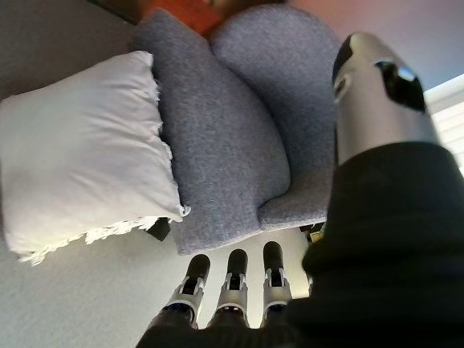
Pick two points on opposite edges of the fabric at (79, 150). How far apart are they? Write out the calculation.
Actual size ≈ 34.5 cm
Opposite edges: (64, 80), (98, 238)
Apparent size = sqrt((98 - 64)^2 + (238 - 80)^2) = 162 px
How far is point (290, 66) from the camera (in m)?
0.861
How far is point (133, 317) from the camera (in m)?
0.664
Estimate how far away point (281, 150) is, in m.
0.983
